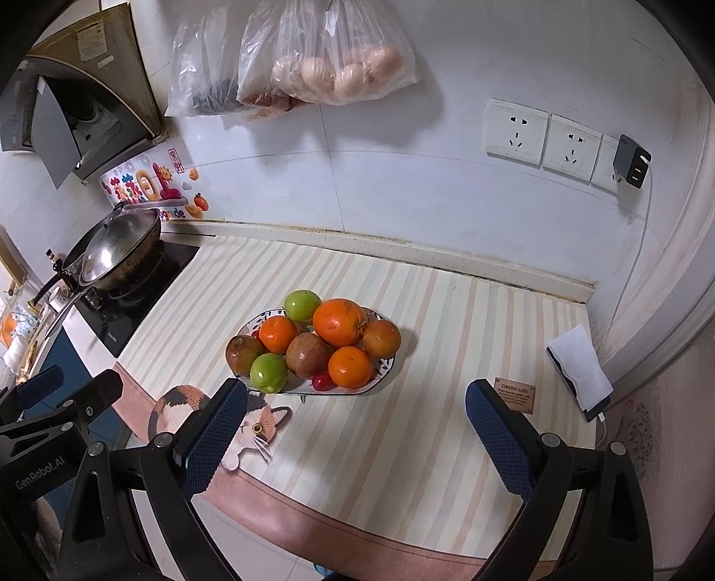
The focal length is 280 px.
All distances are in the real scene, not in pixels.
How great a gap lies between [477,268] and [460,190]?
164 mm

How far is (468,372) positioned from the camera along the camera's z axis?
15.54 inches

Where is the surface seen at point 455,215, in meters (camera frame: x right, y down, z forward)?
(0.175, -0.155, 0.444)

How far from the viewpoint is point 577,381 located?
329mm

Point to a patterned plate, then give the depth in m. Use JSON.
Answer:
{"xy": [384, 369], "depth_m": 0.392}

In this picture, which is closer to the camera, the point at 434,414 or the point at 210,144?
the point at 434,414

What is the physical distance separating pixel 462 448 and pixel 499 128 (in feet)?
1.48

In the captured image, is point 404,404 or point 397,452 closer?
point 397,452

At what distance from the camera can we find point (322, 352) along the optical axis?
0.38 metres

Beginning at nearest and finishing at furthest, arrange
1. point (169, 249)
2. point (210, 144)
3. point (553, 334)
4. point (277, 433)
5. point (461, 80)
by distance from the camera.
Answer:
1. point (461, 80)
2. point (277, 433)
3. point (553, 334)
4. point (210, 144)
5. point (169, 249)

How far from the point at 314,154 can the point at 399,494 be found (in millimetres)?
558

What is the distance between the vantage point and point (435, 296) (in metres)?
0.49

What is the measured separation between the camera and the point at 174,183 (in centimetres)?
63.0

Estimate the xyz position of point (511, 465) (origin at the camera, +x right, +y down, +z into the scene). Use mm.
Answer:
(52, 54, 70)

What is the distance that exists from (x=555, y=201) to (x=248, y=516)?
2.189 ft

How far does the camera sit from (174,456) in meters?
0.06

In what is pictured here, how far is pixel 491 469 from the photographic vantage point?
0.967ft

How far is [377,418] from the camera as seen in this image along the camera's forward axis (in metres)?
0.37
